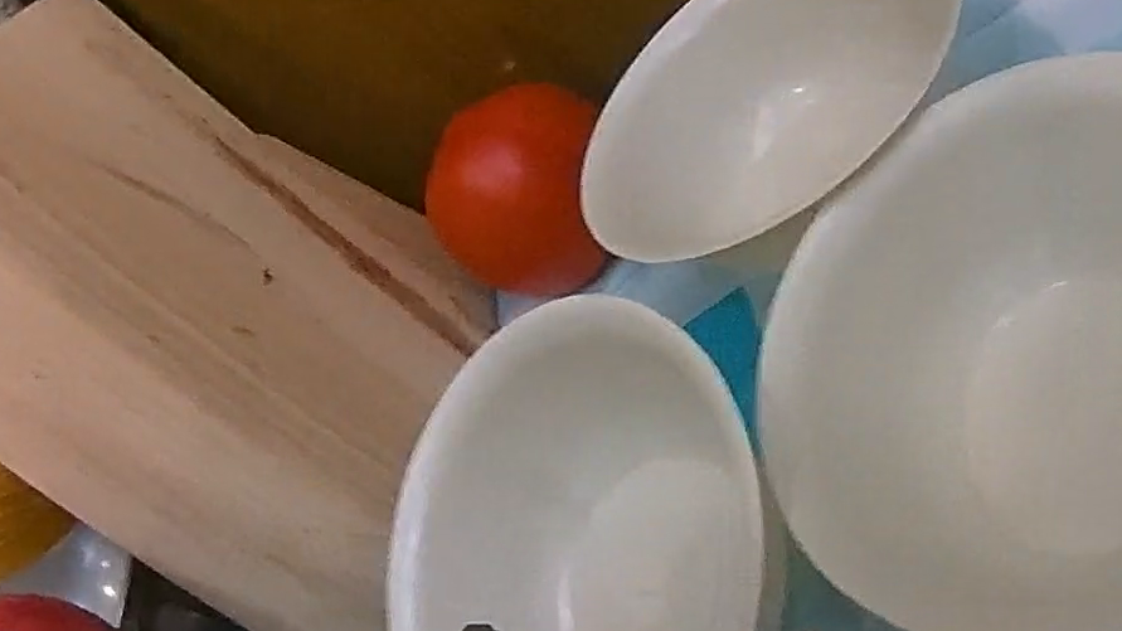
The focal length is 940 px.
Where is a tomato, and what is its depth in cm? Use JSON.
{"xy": [511, 185], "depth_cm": 27.5}
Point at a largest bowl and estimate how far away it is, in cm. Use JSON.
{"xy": [1065, 355], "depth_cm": 18.4}
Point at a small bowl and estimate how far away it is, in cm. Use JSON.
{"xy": [776, 91], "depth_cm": 25.8}
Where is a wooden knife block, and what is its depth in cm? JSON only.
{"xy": [146, 343], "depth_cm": 20.4}
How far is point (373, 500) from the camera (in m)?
0.242
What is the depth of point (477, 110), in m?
0.284
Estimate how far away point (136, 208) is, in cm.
22.0
